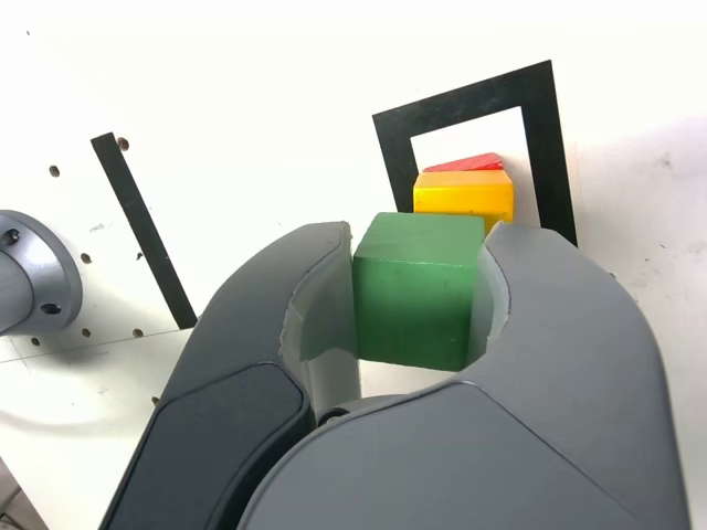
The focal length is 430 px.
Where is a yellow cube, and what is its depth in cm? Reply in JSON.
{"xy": [464, 198], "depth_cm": 17.4}
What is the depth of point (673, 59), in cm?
21.0
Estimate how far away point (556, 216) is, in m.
0.247
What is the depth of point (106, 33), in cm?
26.4
